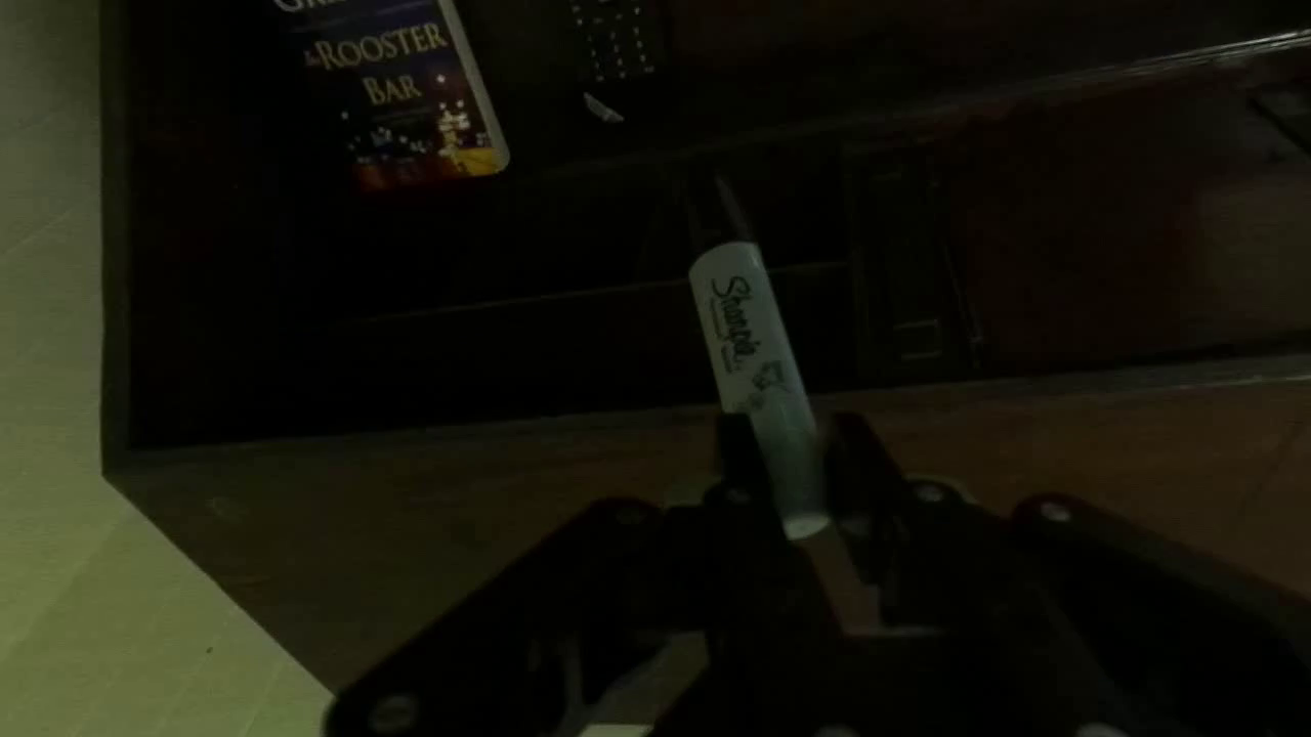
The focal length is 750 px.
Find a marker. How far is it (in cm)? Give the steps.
Location: (739, 318)
Edge pixels: (720, 405), (801, 378)
Span in pixels = √((801 − 720)² + (405 − 378)²) = 85 px
Physical span ≈ 2.1 cm
Depth = focal length × physical span / span in pixels = 750 × 2.1 / 85 = 18.5 cm
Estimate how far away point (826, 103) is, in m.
0.47
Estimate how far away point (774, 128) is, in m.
0.48
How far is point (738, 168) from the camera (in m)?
0.49
